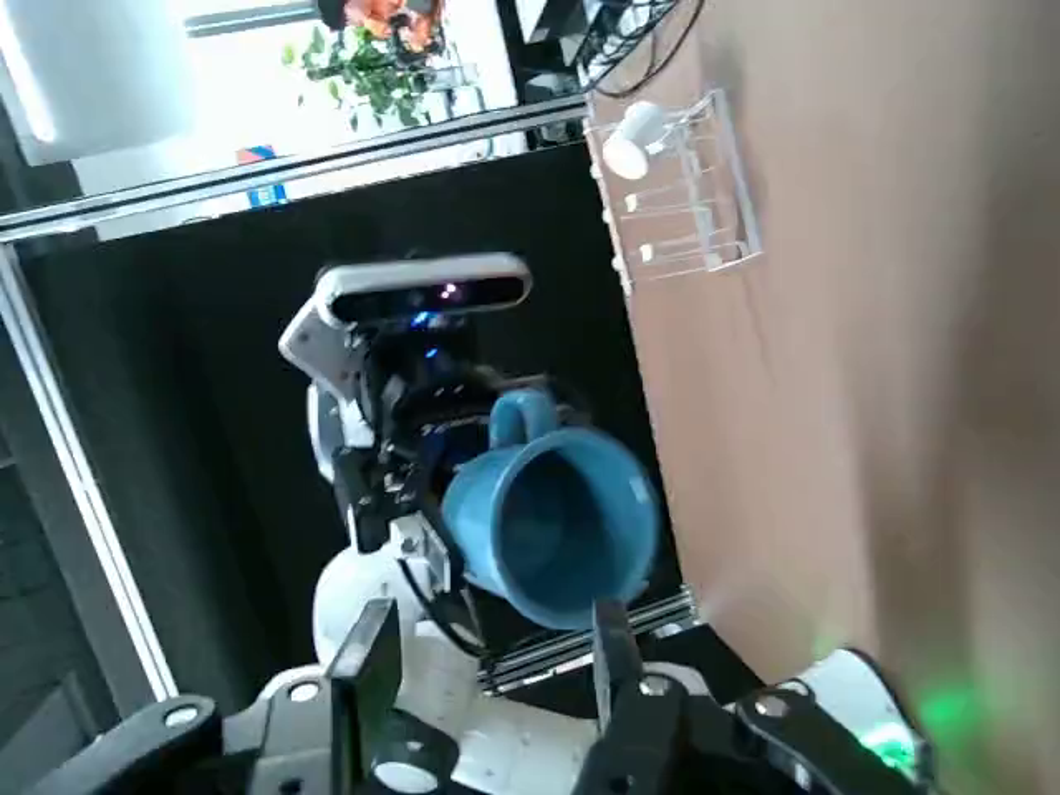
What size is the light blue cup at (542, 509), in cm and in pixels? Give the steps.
Actual size ≈ 10.0 cm
Edge pixels: (467, 462), (646, 575)
Size in the image = sqrt((646 - 467)^2 + (575 - 462)^2) = 212 px
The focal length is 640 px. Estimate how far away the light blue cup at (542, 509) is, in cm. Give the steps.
Distance from the camera = focal length * actual size / size in the image = 640 * 10.0 / 212 = 30.2 cm
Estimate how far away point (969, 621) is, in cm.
67.0
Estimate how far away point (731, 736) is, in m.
0.101
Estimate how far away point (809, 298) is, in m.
0.786
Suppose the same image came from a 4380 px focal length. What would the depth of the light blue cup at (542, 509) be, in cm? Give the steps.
Distance from the camera = focal length * actual size / size in the image = 4380 * 10.0 / 212 = 206.6 cm
